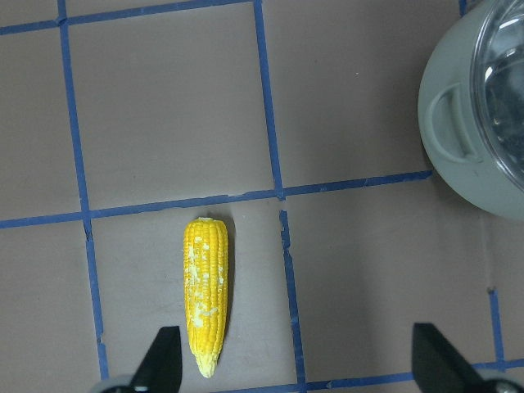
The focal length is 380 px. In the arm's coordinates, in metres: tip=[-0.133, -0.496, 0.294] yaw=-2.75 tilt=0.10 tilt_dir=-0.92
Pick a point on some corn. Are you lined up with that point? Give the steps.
Corn: at (206, 233)
Where the gripper would land: (281, 243)
Gap right in the picture ≈ -0.082 m
Gap up in the picture ≈ 0.018 m
Picture right, in the arm's axes = (cos(yaw), sin(yaw)) = (cos(-2.75), sin(-2.75)) = (-0.924, -0.382)
Picture up, in the arm's axes = (-sin(yaw), cos(yaw)) = (0.382, -0.924)
Move = gap right × picture right + gap up × picture up = -0.082 × (-0.924, -0.382) + 0.018 × (0.382, -0.924) = (0.083, 0.015) m
New position = tip + move = (-0.133, -0.496) + (0.083, 0.015) = (-0.050, -0.481) m
Length of the move = √(0.083² + 0.015²) = 0.084 m
Lined up (within 0.02 m)? 0.084 ≥ 0.02, so no
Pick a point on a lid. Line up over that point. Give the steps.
Lid: at (497, 65)
Where the gripper would land: (281, 243)
Gap right in the picture ≈ 0.233 m
Gap up in the picture ≈ 0.196 m
Picture right, in the arm's axes = (cos(yaw), sin(yaw)) = (cos(-2.75), sin(-2.75)) = (-0.924, -0.382)
Picture up, in the arm's axes = (-sin(yaw), cos(yaw)) = (0.382, -0.924)
Move = gap right × picture right + gap up × picture up = 0.233 × (-0.924, -0.382) + 0.196 × (0.382, -0.924) = (-0.140, -0.270) m
New position = tip + move = (-0.133, -0.496) + (-0.140, -0.270) = (-0.273, -0.766) m
Length of the move = √((-0.140)² + (-0.270)²) = 0.304 m
Lined up already (within 0.02 m)? 0.304 ≥ 0.02, so no
